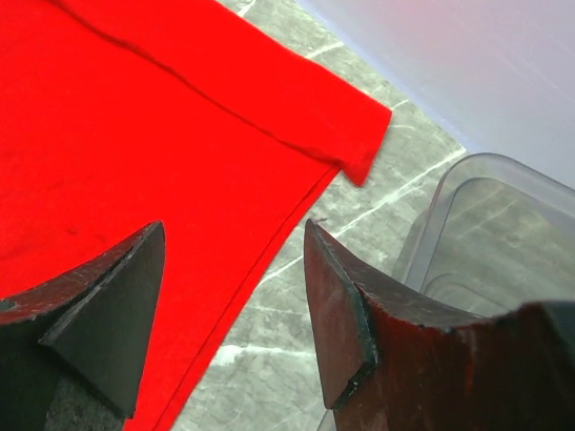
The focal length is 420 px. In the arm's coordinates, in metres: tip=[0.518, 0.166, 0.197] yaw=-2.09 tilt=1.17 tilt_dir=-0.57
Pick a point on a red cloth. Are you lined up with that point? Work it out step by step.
Red cloth: at (87, 100)
Going straight down, the gripper lands at: (213, 271)
Offset right in the picture ~ -0.108 m
Offset up in the picture ~ 0.139 m
Picture right, in the arm's axes = (cos(yaw), sin(yaw)) = (cos(-2.09), sin(-2.09)) = (-0.496, -0.868)
Picture up, in the arm's axes = (-sin(yaw), cos(yaw)) = (0.868, -0.496)
Move = offset right * picture right + offset up * picture up = -0.108 * (-0.496, -0.868) + 0.139 * (0.868, -0.496) = (0.174, 0.025) m
Goal = tip + move = (0.518, 0.166) + (0.174, 0.025) = (0.692, 0.191) m
Length of the move = sqrt(0.174**2 + 0.025**2) = 0.176 m
Lined up (within 0.02 m)? 0.176 >= 0.02, so no
